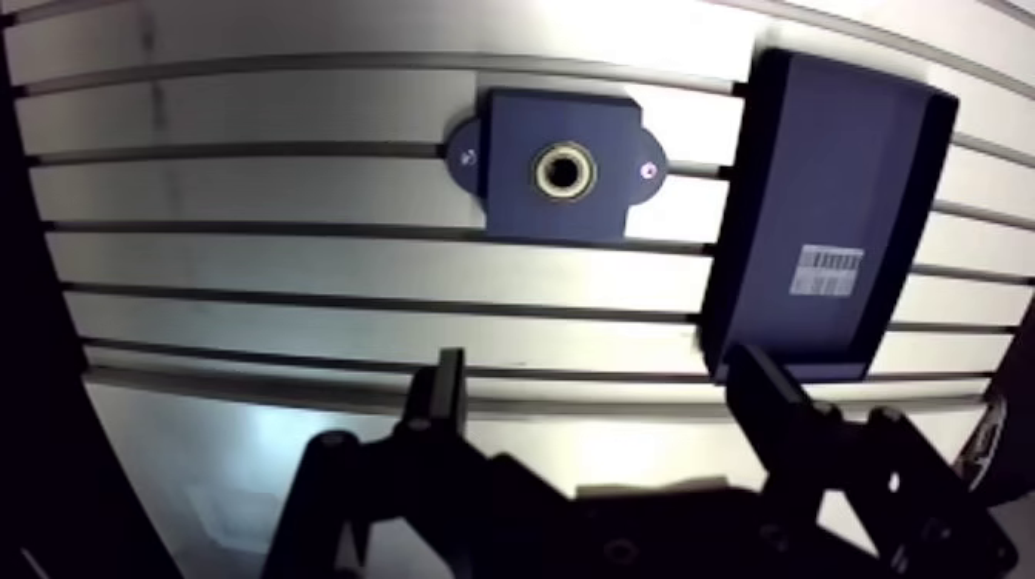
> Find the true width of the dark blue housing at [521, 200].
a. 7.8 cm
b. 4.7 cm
a
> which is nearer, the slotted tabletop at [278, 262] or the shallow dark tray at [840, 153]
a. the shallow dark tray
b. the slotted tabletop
a
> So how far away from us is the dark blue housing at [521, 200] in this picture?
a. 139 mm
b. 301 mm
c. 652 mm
b
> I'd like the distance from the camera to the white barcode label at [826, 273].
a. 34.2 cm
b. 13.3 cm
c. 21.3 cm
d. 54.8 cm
a
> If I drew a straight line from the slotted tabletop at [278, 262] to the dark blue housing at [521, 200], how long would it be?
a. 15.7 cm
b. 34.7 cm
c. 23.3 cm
a
